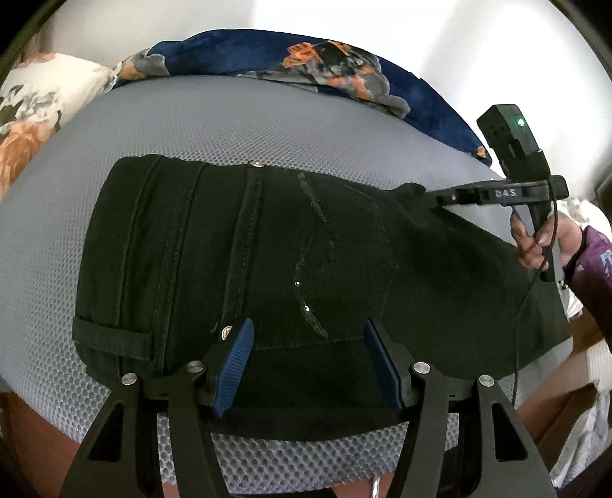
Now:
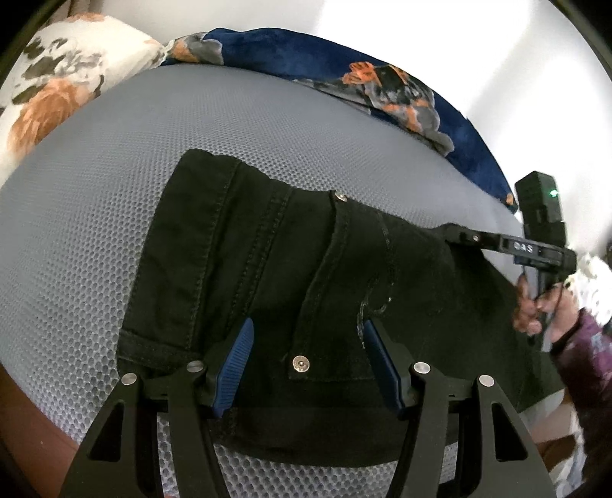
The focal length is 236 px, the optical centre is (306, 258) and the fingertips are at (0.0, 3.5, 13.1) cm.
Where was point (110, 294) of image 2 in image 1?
[74, 294]
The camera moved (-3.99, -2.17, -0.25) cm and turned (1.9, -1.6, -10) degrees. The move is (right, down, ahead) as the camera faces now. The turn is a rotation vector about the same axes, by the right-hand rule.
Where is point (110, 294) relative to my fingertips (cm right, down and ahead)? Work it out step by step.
In image 1: (74, 294)
Lens distortion: too large to triangulate
Depth ≈ 11.2 cm
Right of the camera ≈ -12.7 cm
Down from the camera ≈ 2.3 cm
Offset = (right, down, depth) - fingertips = (-12.7, 2.3, 11.2) - (0.0, 3.5, 13.1) = (-12.7, -1.2, -1.9) cm
Would the fingertips close on that exact spot? no
